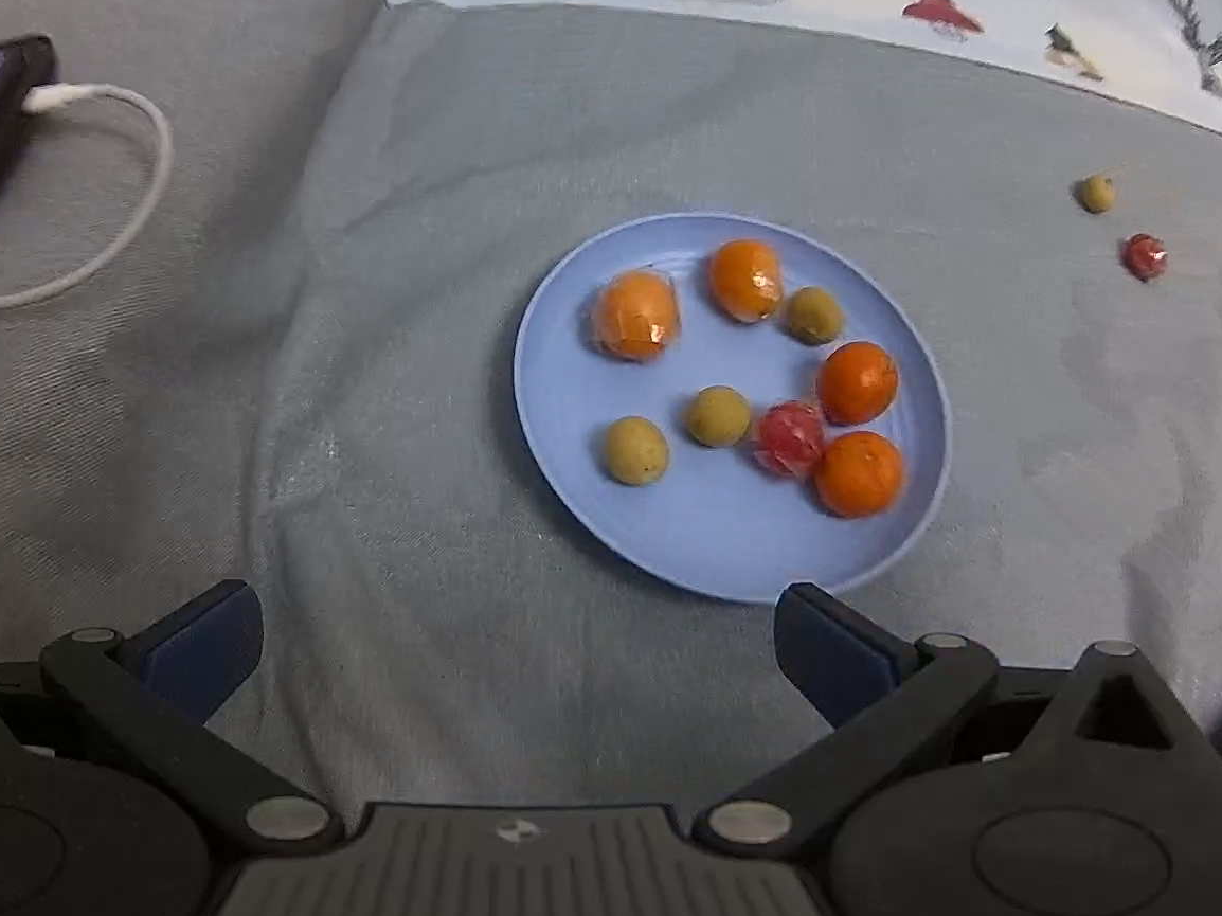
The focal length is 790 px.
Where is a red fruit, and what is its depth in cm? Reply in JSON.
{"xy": [790, 434], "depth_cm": 31.6}
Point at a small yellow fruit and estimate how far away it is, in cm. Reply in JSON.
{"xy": [719, 415], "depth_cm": 32.5}
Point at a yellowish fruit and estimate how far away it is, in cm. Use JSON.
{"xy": [813, 310], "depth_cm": 35.6}
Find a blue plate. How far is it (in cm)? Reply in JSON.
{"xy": [732, 531], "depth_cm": 31.5}
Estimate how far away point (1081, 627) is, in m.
0.288
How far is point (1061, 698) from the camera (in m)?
0.071
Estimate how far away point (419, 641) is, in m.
0.289
